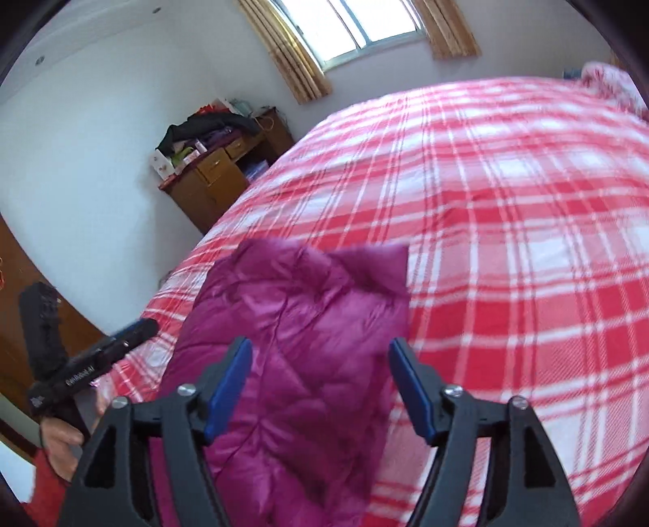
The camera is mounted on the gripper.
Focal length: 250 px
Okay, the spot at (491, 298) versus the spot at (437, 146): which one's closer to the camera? I'd say the spot at (491, 298).
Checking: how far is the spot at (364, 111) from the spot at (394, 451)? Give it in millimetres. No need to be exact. My estimate is 1085mm.
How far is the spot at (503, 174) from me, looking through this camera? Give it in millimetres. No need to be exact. Approximately 232mm.
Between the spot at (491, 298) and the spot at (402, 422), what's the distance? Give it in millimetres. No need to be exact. Estimated: 115mm.
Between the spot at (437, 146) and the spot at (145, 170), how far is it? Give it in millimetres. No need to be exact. Approximately 2133mm.
